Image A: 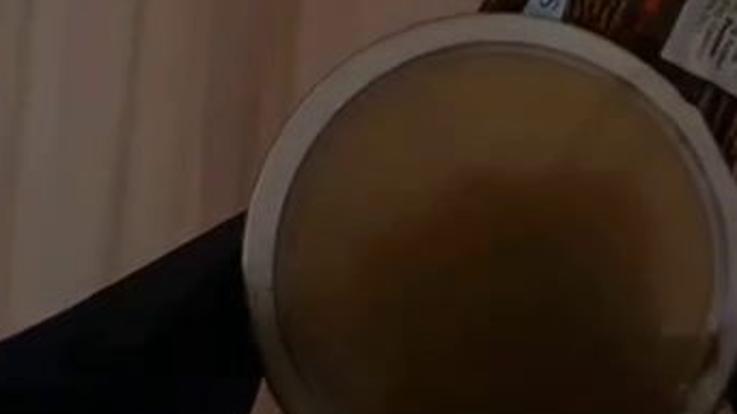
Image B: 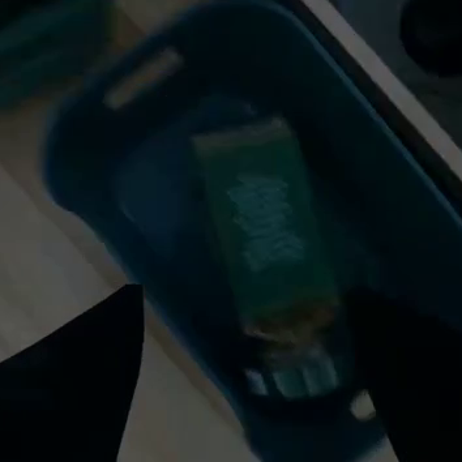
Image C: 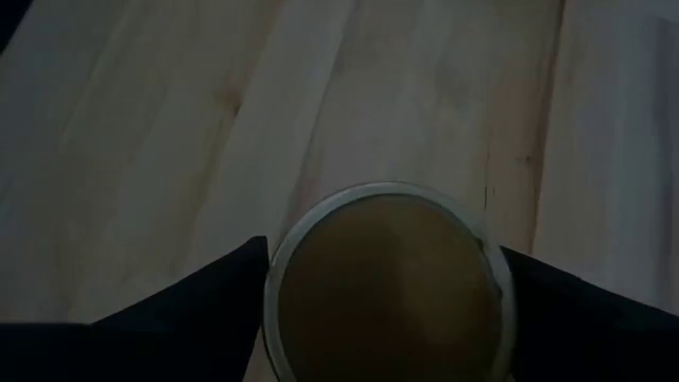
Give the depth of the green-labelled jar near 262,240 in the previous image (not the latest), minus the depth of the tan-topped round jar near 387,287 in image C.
77 mm.
